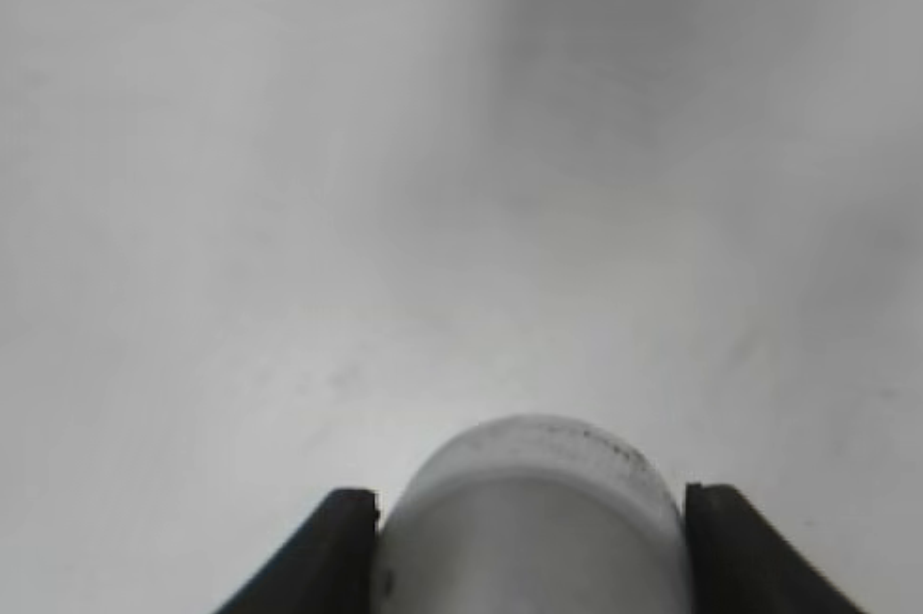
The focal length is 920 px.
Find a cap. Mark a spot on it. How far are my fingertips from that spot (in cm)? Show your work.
Where the fingertips would meet: at (534, 555), depth ≈ 12.1 cm
Cap: at (534, 584), depth ≈ 10.5 cm
Forward = object depth - fingertip depth = 10.5 - 12.1 = -1.6 cm
Right of the fingertips ≈ 0.0 cm
Down from the fingertips ≈ 0.0 cm
Straight-line distance = √(forward² + right² + down²) = √((-1.6)² + 0.0² + 0.0²) = 1.6 cm
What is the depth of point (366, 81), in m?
0.190
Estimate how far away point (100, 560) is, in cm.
21.7
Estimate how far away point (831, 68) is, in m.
0.191
